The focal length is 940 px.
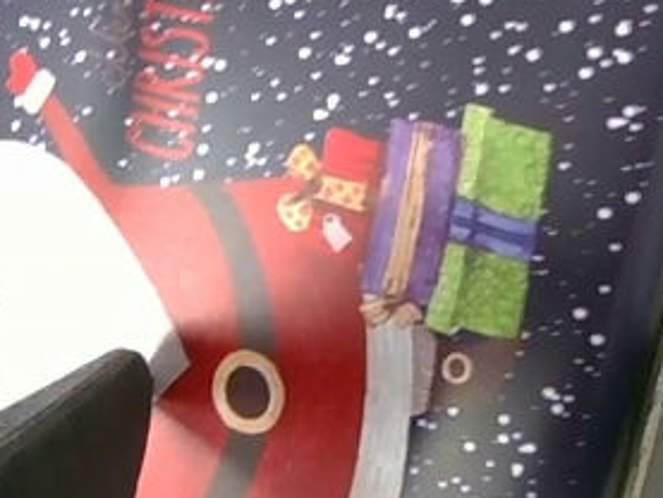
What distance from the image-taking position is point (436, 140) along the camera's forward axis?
136 mm

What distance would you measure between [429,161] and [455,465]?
0.05 metres

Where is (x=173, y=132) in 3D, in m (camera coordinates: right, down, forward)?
(-0.025, -0.019, 0.156)

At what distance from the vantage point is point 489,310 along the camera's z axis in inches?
5.37

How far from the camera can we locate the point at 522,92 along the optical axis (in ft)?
0.42

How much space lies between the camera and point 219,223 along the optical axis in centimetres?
15.5

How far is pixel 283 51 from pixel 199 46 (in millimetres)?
15

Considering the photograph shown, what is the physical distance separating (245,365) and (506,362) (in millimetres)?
44

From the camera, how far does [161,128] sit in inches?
6.18

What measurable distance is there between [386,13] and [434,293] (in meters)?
0.04

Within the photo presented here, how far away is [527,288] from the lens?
0.438ft

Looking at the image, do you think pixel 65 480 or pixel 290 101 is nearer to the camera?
pixel 65 480

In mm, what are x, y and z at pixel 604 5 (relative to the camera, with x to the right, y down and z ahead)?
(37, -33, 123)

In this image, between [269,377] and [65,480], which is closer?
[65,480]

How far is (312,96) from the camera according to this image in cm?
14.4

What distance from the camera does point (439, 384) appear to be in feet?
0.47

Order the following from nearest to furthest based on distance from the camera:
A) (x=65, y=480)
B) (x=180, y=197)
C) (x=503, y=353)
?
(x=65, y=480) < (x=503, y=353) < (x=180, y=197)

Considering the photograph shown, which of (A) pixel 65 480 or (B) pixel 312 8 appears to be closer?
(A) pixel 65 480

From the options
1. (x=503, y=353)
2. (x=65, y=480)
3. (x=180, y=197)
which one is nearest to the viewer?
(x=65, y=480)

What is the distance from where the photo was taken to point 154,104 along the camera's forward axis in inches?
6.19

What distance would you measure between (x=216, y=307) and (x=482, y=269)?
0.152ft

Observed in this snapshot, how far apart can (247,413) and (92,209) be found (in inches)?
1.74

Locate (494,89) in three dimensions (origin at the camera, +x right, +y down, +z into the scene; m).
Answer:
(0.023, -0.023, 0.131)
